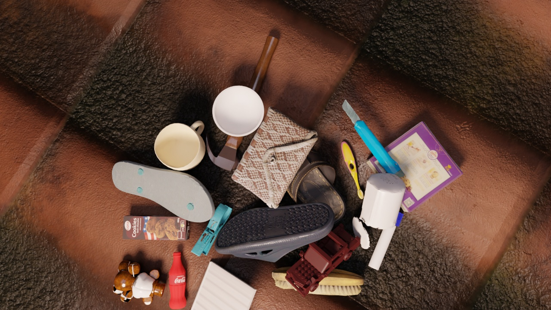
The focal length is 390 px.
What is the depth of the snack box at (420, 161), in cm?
86.4
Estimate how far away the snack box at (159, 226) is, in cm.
88.7
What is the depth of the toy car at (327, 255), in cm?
81.2
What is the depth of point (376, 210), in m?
0.791
